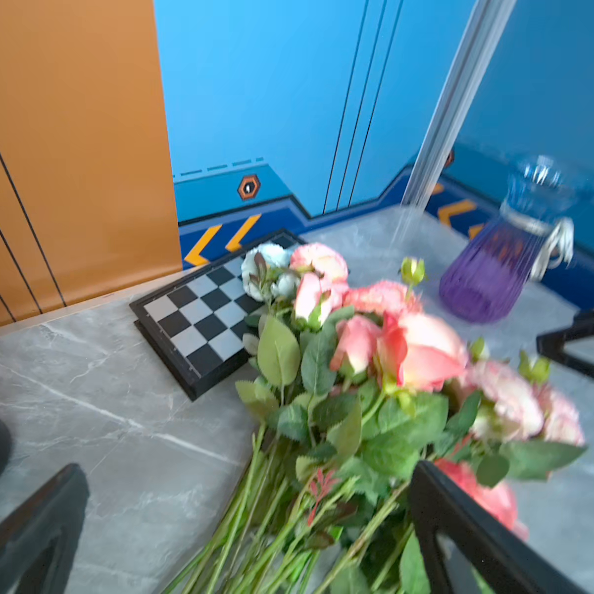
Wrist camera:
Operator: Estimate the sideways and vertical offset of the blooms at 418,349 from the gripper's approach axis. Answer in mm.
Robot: 132 to the right, then 68 down
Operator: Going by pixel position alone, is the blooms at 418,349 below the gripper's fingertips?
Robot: no
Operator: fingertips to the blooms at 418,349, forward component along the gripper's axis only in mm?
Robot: 152
